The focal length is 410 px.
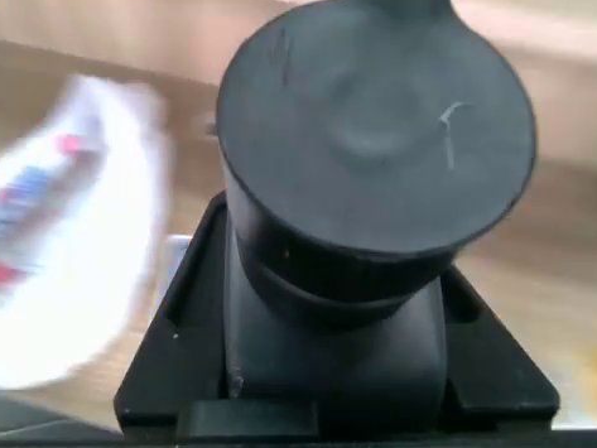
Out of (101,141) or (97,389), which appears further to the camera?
(101,141)

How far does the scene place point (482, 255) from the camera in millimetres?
531

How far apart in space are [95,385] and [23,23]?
0.49 meters

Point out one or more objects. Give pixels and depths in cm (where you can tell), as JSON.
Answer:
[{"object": "black can", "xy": [371, 147]}, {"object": "shopping bag", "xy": [30, 260], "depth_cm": 42.3}]

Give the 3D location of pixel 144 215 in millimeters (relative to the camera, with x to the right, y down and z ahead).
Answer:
(-176, -11, 460)

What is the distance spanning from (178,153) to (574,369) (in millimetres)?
535

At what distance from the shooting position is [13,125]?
0.51m

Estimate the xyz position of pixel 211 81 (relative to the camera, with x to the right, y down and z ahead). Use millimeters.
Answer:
(-121, -199, 562)

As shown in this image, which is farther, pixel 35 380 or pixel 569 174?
pixel 569 174

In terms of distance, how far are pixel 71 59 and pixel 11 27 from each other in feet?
0.28

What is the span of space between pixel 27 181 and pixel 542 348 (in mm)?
613

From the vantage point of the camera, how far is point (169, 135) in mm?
552

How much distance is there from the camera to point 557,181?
1.985 feet

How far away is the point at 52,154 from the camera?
45.8 centimetres

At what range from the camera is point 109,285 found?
0.39 m

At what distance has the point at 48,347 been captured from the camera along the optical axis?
0.37 meters

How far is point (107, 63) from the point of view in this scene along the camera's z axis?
56.0cm
